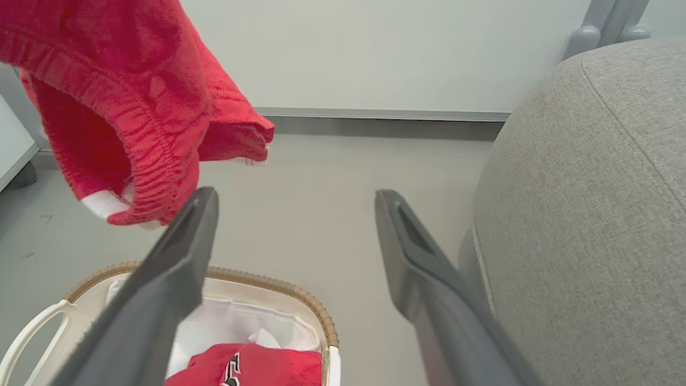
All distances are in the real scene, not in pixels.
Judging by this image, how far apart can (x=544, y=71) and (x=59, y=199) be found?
2.856ft

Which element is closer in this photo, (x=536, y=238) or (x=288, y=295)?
(x=536, y=238)

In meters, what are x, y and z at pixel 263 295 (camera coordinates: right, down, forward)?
(-0.083, 0.107, 0.412)

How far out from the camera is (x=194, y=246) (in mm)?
85

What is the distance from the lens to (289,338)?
0.413 metres

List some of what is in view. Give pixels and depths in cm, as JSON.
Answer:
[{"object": "seat", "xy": [650, 201], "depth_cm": 26.0}, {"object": "red garment", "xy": [90, 25], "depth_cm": 11.0}, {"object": "basket", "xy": [283, 286], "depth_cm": 39.6}]

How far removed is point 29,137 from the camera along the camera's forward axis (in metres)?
0.627

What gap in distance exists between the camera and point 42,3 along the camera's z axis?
0.100 m

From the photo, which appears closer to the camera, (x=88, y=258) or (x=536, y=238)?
(x=536, y=238)

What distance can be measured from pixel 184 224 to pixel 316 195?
58.7 centimetres

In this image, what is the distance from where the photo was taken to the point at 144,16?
0.115 meters

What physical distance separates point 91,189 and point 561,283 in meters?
0.303

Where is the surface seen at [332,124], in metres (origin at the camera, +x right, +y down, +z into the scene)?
(-0.020, -0.142, 0.814)

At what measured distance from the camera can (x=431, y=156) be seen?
74.7 centimetres

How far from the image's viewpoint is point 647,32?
59.9cm

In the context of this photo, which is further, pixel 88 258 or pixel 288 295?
pixel 88 258

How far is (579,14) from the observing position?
59.0 centimetres

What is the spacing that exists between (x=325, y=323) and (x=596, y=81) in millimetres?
305
